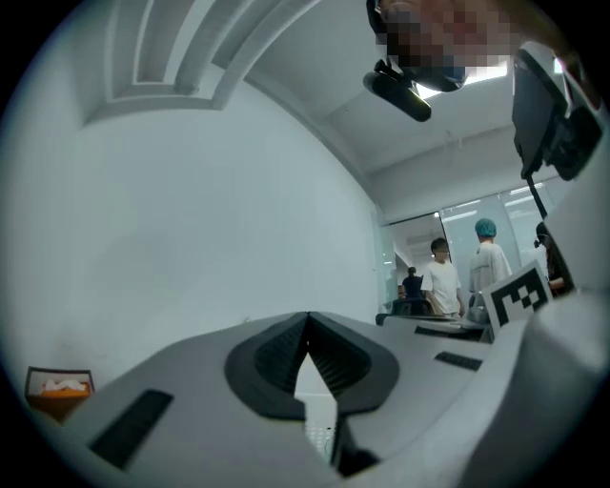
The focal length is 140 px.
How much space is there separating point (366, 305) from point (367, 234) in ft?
2.27

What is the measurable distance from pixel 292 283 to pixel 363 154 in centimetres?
249.0

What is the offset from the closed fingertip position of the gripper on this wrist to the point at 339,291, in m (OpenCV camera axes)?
(0.204, 0.249, 0.766)

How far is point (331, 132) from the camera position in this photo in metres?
1.77

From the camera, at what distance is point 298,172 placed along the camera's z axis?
83.1cm

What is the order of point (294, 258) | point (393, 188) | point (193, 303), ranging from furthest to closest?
point (393, 188) > point (294, 258) > point (193, 303)

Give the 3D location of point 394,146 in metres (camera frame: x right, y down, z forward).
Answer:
(1.471, -1.640, 1.921)

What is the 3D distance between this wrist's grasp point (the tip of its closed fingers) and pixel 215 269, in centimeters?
42.0

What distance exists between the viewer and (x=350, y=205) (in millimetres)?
1267

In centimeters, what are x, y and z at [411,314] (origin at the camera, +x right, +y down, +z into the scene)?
(66.0, 44.5, 73.5)

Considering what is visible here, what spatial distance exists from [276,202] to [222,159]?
0.30m

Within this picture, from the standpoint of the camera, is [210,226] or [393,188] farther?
[393,188]

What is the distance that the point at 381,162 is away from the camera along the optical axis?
2121 mm

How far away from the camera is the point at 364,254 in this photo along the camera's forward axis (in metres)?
1.26

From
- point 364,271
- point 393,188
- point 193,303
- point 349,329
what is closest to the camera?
point 349,329

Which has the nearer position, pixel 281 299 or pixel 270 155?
pixel 281 299

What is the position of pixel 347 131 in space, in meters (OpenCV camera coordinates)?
(0.600, -1.658, 1.752)

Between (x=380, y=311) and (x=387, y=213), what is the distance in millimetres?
1741

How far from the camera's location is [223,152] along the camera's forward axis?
488 mm

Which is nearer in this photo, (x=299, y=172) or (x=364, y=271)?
(x=299, y=172)

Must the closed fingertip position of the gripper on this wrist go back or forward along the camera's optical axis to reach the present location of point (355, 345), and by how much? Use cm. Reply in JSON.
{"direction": "back", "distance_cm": 4.8}

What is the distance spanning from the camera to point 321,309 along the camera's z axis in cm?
72.9

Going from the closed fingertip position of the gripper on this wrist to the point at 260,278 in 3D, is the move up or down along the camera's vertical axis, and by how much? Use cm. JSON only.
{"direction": "down", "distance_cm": 7.9}

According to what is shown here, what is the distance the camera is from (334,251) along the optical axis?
0.92 meters

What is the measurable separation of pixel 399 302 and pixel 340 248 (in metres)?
0.56

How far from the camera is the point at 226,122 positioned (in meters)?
0.51

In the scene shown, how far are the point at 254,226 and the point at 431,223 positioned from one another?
9.085ft
